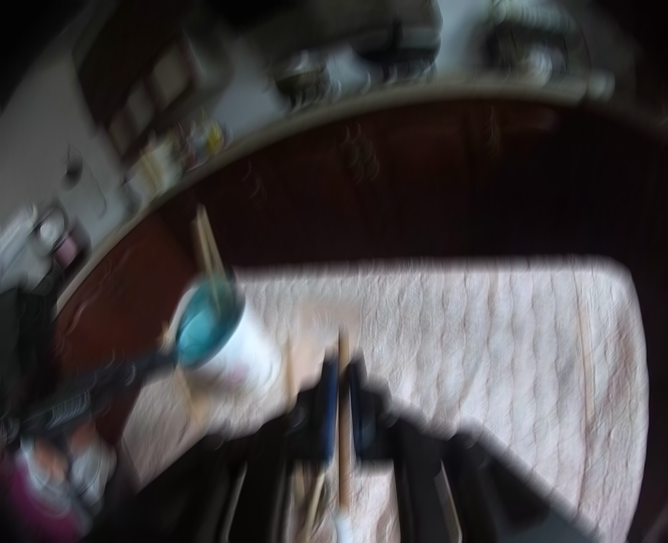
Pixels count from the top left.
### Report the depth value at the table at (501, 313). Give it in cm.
Approx. 25.3 cm

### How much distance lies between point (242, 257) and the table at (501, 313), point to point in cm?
Approx. 119.7 cm

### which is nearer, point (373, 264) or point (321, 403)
Point (321, 403)

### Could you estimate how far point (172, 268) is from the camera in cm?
Approx. 129.3 cm

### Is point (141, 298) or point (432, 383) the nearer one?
Point (432, 383)

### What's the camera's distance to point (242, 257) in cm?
Approx. 122.1 cm

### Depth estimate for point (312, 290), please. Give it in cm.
Approx. 37.9 cm

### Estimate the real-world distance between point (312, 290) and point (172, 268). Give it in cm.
Approx. 132.3 cm

